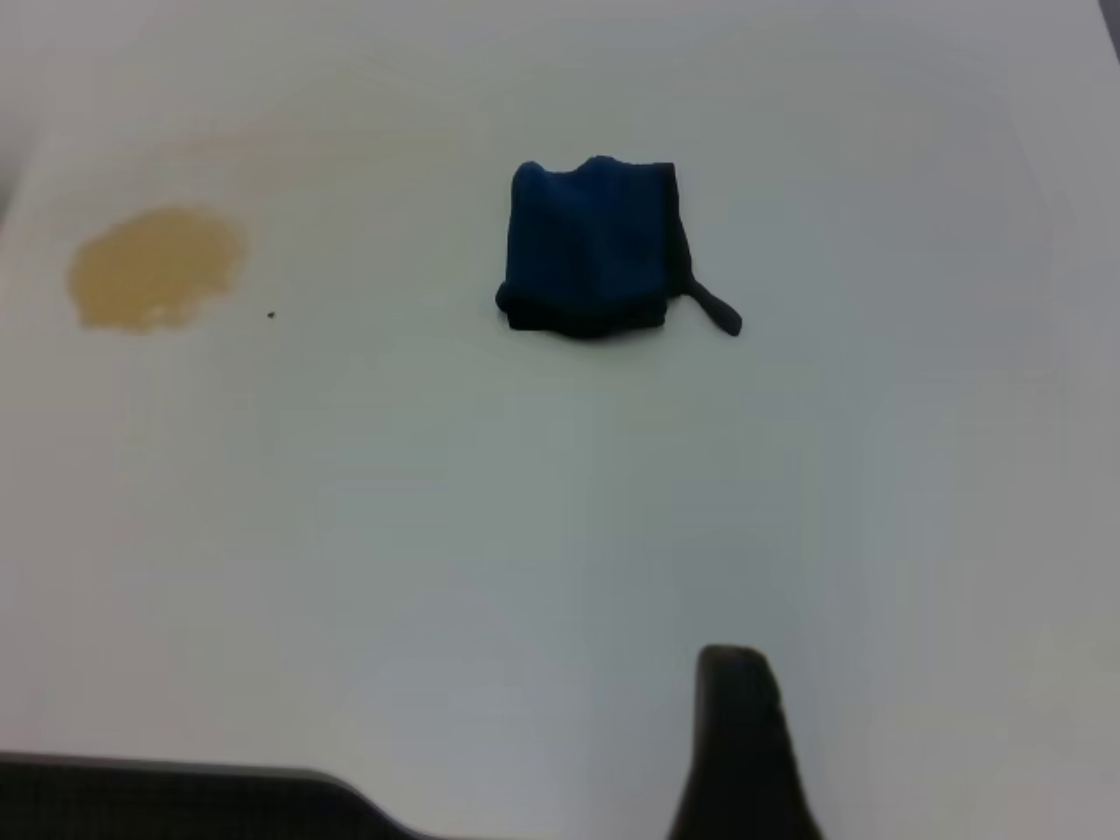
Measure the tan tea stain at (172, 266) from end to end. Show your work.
Actual size: about 9.8 cm
Edge pixels: (68, 284), (244, 255)
Apparent size = sqrt((244 - 68)^2 + (284 - 255)^2) = 178 px
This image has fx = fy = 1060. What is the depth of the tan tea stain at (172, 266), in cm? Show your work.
Depth = focal length * actual size / apparent size = 1060 * 9.8 / 178 = 58.4 cm
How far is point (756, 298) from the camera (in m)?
0.601
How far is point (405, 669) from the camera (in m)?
0.485
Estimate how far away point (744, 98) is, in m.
0.690
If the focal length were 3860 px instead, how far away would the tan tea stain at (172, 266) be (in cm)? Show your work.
Depth = focal length * actual size / apparent size = 3860 * 9.8 / 178 = 212.5 cm
